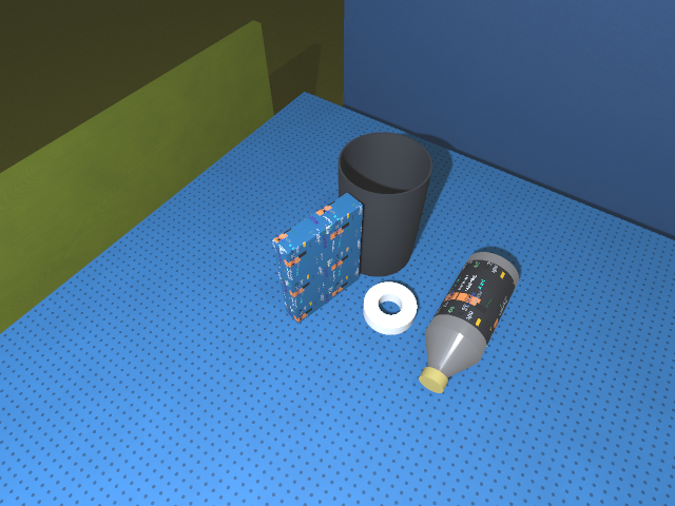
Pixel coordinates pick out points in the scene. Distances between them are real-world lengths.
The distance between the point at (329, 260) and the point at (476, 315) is 7.2 inches.
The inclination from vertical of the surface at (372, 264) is 2 degrees.
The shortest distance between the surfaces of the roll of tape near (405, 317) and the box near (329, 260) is 1.2 inches.
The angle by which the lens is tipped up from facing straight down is 37 degrees.
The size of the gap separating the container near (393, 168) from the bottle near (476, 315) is 2.9 inches.
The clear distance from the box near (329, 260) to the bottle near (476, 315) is 4.7 inches.
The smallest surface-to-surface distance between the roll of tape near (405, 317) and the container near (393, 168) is 0.8 inches.
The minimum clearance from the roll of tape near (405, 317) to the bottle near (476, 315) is 1.0 inches.
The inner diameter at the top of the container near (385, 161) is 4.2 inches.
